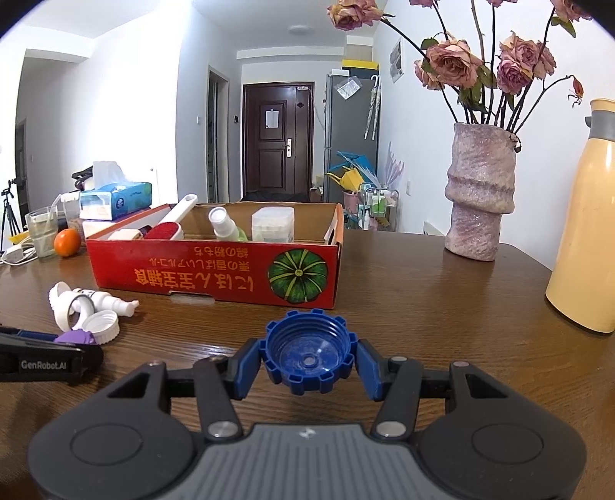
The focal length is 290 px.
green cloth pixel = No green cloth visible
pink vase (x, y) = <480, 200>
